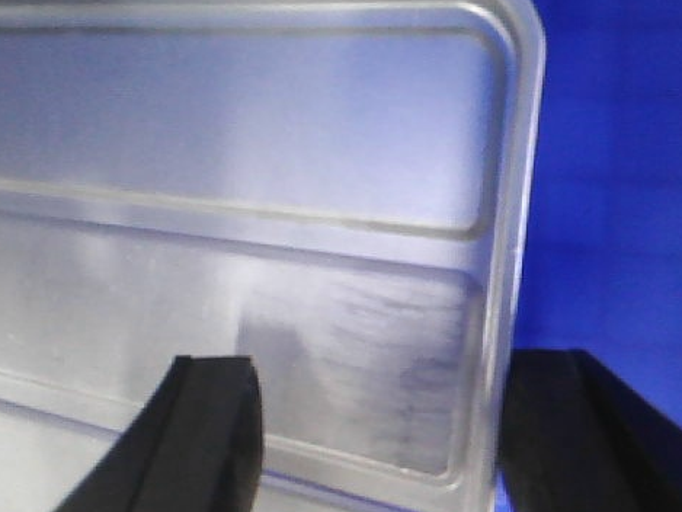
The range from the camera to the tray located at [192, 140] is 14.6 centimetres.
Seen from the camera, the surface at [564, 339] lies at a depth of 24.4 centimetres.
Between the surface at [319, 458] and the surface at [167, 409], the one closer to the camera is the surface at [167, 409].
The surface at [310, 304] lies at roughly 13.6 centimetres from the camera.
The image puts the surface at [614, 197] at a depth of 24.4 centimetres.
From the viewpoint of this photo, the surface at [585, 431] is 9.4 centimetres away.
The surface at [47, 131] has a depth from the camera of 16.0 centimetres.
